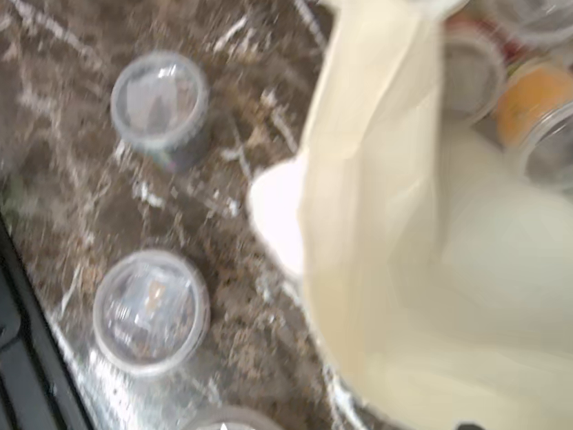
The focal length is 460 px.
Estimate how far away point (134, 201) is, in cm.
37.0
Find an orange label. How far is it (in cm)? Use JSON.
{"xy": [542, 86], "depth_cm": 28.4}
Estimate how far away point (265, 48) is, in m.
0.401
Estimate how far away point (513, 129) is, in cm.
29.8
